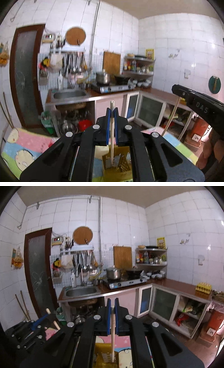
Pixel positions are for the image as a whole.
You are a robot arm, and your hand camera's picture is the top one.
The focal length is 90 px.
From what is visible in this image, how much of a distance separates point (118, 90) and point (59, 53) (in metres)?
1.08

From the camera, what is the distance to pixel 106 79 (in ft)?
4.24

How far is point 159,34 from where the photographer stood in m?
1.54

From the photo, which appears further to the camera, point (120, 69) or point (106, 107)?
point (120, 69)

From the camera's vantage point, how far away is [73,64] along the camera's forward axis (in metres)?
1.22

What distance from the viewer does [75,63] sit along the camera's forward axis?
126.5cm

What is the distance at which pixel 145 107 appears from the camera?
1.52 metres

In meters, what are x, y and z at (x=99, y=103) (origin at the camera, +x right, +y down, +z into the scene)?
(-0.166, 0.198, 1.141)

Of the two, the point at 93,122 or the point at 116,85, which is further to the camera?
the point at 116,85

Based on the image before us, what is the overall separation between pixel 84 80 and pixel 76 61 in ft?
1.17

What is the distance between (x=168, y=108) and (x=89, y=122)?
1.30 m

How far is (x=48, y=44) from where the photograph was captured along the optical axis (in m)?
0.95

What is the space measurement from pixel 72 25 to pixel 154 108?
2.03m

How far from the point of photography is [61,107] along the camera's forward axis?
0.91 metres

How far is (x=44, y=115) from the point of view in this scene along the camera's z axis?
1.02 meters

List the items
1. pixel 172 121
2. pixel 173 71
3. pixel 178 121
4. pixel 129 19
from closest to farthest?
1. pixel 178 121
2. pixel 172 121
3. pixel 173 71
4. pixel 129 19

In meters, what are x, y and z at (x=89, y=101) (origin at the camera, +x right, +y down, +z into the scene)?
(-0.334, 0.186, 1.217)
